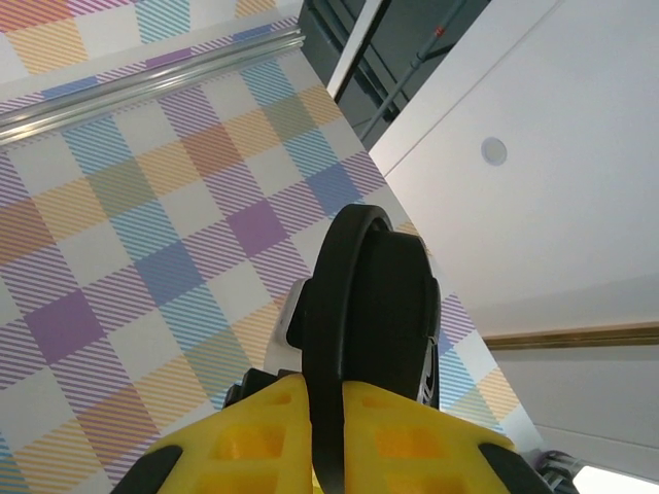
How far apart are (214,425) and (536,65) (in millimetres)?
1715

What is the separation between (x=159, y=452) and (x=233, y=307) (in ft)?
2.195

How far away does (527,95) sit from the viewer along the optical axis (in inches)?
59.46

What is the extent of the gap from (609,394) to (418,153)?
1492mm

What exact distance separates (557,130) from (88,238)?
1.553 metres

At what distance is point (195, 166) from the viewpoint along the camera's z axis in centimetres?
75.8

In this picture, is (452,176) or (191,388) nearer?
(191,388)

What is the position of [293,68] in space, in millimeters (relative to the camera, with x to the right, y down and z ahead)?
(-64, -390, 874)

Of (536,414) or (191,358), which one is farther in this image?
(536,414)

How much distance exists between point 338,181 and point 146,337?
1.500ft

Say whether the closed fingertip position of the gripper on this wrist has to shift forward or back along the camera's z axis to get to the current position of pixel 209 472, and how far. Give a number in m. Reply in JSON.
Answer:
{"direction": "back", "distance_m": 0.035}

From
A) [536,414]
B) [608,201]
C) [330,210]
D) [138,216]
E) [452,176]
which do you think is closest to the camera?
[138,216]

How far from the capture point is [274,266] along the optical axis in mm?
751

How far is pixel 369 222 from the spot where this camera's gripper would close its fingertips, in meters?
0.047

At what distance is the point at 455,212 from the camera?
6.931ft

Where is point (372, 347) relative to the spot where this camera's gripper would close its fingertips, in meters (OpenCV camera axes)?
(0.011, -0.011, 0.005)

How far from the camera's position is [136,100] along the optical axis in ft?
2.457

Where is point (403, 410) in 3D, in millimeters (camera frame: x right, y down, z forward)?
(15, 30, 74)

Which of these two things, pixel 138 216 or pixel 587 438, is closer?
pixel 138 216

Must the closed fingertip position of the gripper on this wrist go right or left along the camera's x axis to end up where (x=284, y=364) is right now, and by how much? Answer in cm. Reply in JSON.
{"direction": "left", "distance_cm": 2.3}

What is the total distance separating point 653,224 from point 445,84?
0.972m

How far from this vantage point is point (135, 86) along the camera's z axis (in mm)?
727

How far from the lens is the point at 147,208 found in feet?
2.348

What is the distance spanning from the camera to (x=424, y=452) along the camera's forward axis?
70 mm

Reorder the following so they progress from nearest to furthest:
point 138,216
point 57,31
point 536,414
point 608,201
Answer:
point 57,31, point 138,216, point 608,201, point 536,414

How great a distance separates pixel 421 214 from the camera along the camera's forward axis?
2350 mm

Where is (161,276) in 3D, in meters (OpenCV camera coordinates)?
(-0.279, 0.048, 0.693)
